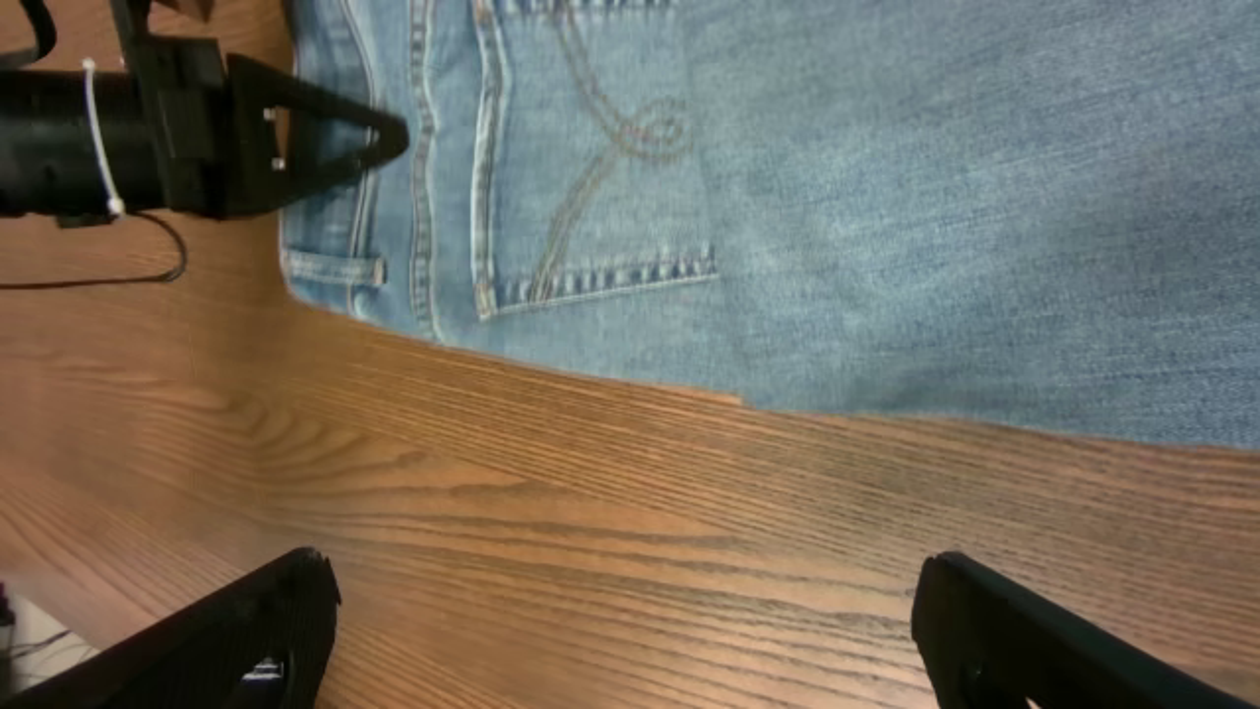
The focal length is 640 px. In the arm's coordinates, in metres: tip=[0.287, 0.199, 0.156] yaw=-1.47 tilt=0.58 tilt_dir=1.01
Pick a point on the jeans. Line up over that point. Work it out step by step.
Jeans: at (816, 205)
Spot straight below the gripper: (828, 410)
Error right in the picture ≈ -0.004 m
Error up in the picture ≈ 0.075 m
Picture right, in the arm's axes = (cos(yaw), sin(yaw)) = (cos(-1.47), sin(-1.47)) = (0.101, -0.995)
Picture up, in the arm's axes = (-sin(yaw), cos(yaw)) = (0.995, 0.101)
Move = error right × picture right + error up × picture up = -0.004 × (0.101, -0.995) + 0.075 × (0.995, 0.101) = (0.074, 0.012) m
Goal = tip + move = (0.287, 0.199) + (0.074, 0.012) = (0.361, 0.211) m
Distance to move = √(0.074² + 0.012²) = 0.075 m
Lined up already (within 0.02 m)? 0.075 ≥ 0.02, so no
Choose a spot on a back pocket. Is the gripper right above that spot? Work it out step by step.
Back pocket: at (587, 195)
Spot straight below the gripper: (828, 410)
Error right in the picture ≈ -0.105 m
Error up in the picture ≈ 0.087 m
Picture right, in the arm's axes = (cos(yaw), sin(yaw)) = (cos(-1.47), sin(-1.47)) = (0.101, -0.995)
Picture up, in the arm's axes = (-sin(yaw), cos(yaw)) = (0.995, 0.101)
Move = error right × picture right + error up × picture up = -0.105 × (0.101, -0.995) + 0.087 × (0.995, 0.101) = (0.076, 0.113) m
Goal = tip + move = (0.287, 0.199) + (0.076, 0.113) = (0.363, 0.312) m
Distance to move = √(0.076² + 0.113²) = 0.136 m
Lined up (within 0.02 m)? 0.136 ≥ 0.02, so no
